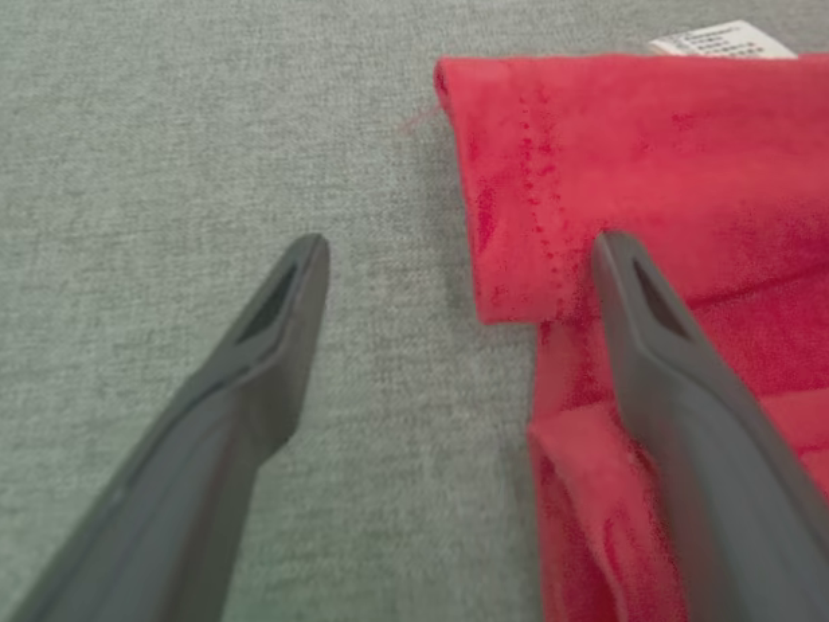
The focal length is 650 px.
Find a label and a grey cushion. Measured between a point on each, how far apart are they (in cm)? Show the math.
Label: at (719, 36), depth ~ 16.9 cm
Grey cushion: at (8, 70), depth ~ 15.7 cm
Difference across the image ~ 17.9 cm
Depth difference = 16.9 - 15.7 = 1.2 cm
Distance = sqrt(difference across the image**2 + depth difference**2) = sqrt(17.9**2 + 1.2**2) = 17.9 cm
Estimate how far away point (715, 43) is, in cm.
16.5
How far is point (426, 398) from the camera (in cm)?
11.2
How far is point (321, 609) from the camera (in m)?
0.10
